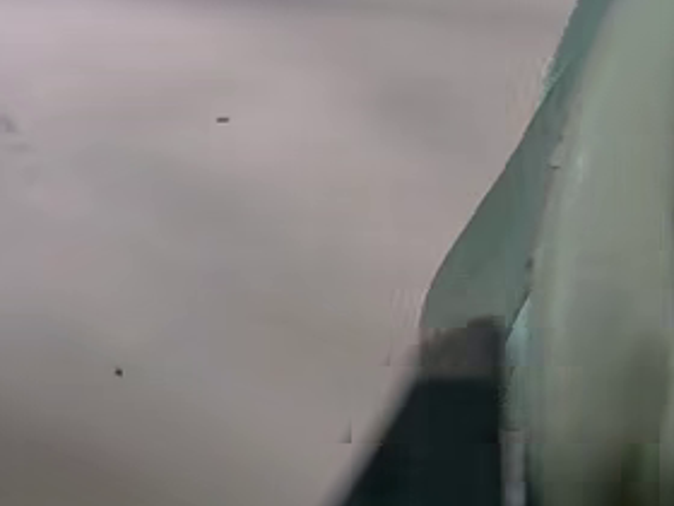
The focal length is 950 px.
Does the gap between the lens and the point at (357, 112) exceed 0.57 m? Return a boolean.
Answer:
false
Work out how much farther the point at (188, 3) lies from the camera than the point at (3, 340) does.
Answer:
It's 0.094 m farther away.
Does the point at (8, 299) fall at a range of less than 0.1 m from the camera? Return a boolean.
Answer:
false
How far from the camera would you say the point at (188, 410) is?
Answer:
The depth is 0.237 m.
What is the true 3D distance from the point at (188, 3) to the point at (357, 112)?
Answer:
That's roughly 0.081 m.
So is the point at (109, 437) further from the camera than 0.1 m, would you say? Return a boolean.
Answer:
true
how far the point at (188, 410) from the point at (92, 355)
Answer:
roughly 0.030 m
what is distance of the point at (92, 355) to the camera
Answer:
Estimated at 0.249 m.
